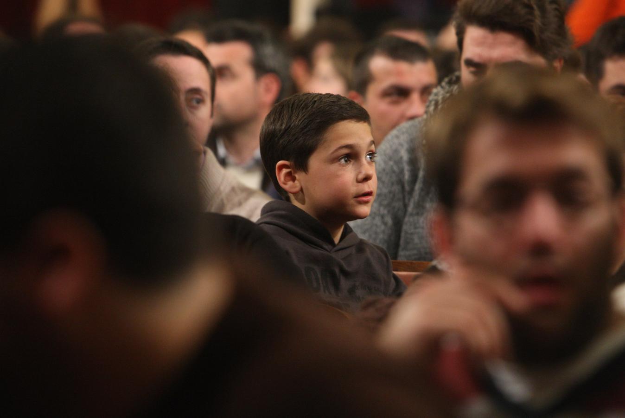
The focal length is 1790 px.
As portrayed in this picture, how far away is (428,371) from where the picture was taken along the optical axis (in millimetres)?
1827

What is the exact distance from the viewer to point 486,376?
183cm

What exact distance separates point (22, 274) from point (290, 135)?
11.8 ft

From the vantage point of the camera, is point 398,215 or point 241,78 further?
point 241,78

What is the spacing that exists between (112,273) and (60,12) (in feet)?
44.2

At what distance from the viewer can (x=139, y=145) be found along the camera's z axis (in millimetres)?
1428

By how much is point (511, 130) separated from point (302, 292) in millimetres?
339

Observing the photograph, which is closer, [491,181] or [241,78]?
[491,181]

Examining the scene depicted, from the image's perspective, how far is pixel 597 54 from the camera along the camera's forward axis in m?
6.61

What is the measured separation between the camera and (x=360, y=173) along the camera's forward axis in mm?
4887

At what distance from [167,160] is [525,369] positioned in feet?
2.01

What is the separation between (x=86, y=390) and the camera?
143 centimetres

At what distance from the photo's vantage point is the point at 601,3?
9.15m

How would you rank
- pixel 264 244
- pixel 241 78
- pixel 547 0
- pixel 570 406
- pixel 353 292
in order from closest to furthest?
pixel 570 406, pixel 264 244, pixel 353 292, pixel 547 0, pixel 241 78

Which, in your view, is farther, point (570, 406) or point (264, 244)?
point (264, 244)

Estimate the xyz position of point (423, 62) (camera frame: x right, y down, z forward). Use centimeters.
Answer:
(51, -68, 829)

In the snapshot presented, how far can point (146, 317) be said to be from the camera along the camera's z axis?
1432mm

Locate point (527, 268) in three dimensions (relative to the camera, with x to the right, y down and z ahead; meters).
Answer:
(0.23, 0.06, 1.88)

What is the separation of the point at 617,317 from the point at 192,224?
2.28ft

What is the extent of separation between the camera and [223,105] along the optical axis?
8.87 metres

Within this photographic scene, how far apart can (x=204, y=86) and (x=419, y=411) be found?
4727mm

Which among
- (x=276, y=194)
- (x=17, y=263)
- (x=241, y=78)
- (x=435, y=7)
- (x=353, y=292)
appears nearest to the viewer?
(x=17, y=263)

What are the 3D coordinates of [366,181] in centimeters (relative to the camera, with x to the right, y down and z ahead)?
(15, -7, 490)
